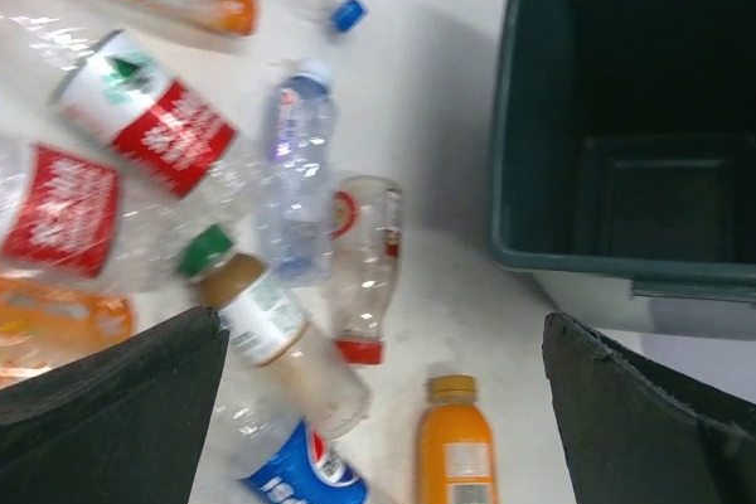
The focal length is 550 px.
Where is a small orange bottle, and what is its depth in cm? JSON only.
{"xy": [455, 446], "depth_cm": 44.3}
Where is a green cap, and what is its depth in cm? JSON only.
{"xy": [211, 243], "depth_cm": 34.9}
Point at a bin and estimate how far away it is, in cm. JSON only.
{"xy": [715, 131], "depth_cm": 60.0}
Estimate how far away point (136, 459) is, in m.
0.101
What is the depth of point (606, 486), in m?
0.102
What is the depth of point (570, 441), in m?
0.125
